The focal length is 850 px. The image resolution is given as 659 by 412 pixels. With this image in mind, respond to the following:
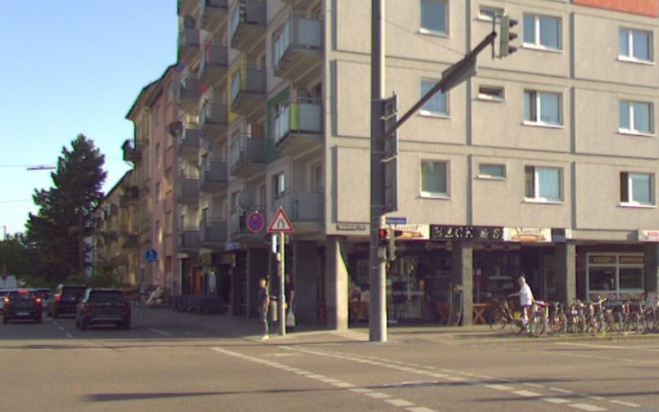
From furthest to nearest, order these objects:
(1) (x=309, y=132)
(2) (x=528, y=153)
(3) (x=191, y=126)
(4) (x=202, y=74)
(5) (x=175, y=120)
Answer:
(5) (x=175, y=120) > (3) (x=191, y=126) > (4) (x=202, y=74) > (2) (x=528, y=153) > (1) (x=309, y=132)

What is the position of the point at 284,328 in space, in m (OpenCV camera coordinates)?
(-1.44, 3.97, 28.58)

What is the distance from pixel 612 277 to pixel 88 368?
2944cm

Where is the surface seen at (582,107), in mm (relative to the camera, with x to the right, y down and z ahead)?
(9644, -3688, 31758)

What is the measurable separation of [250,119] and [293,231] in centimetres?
1310

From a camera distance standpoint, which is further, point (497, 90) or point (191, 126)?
point (191, 126)

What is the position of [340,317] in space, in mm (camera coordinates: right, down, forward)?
(424, 3619, 28428)

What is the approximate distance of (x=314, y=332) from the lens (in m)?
27.5

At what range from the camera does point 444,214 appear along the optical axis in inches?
1164

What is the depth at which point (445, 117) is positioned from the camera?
1175 inches

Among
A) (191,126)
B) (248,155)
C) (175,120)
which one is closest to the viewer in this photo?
(248,155)

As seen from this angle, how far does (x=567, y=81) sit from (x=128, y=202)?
52966 mm

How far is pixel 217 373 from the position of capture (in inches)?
559

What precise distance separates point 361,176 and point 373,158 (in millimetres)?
731

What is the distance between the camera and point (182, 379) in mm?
13665

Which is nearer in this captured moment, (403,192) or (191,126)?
(403,192)

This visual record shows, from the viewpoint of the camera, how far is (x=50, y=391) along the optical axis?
39.7ft

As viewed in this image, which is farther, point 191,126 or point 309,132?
point 191,126

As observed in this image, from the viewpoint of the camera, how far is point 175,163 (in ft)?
188

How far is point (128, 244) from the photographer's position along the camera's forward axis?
76657 mm

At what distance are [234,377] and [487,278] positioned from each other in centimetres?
2443

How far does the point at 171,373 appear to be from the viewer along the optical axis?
47.9 feet

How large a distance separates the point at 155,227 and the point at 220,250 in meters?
25.8
